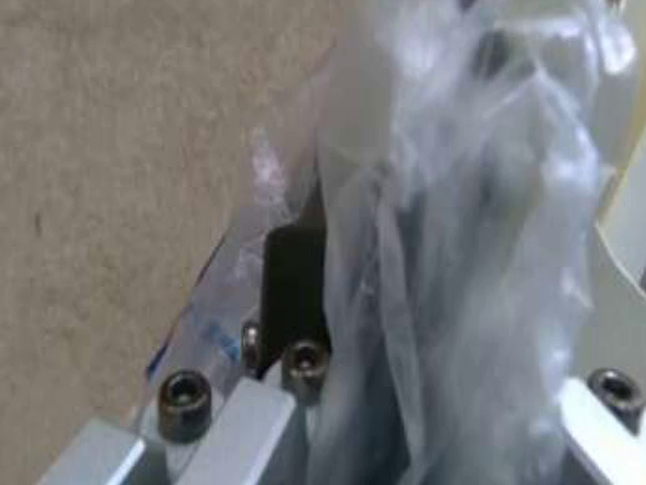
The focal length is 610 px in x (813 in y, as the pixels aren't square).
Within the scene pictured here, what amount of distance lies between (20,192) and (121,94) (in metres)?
0.117

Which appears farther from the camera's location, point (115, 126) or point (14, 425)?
point (115, 126)

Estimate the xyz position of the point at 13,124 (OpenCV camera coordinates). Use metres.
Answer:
(-0.261, -0.075, 0.499)

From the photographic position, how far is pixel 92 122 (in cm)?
53.1

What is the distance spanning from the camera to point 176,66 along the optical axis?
588 millimetres

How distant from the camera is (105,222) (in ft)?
1.660

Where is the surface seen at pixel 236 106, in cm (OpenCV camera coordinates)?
(-8.6, -10.2, 60.3)

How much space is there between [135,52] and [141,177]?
0.338 ft

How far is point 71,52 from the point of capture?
1.786 feet

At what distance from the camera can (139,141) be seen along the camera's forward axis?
0.545m

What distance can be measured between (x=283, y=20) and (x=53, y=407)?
39.0 cm

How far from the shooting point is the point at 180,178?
0.550 metres

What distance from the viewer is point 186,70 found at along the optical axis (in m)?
0.593

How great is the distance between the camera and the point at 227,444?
7.9cm

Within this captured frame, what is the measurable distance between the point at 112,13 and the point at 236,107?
0.450 feet

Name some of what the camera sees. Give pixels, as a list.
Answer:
- liner (475, 268)

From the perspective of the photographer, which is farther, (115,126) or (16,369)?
(115,126)
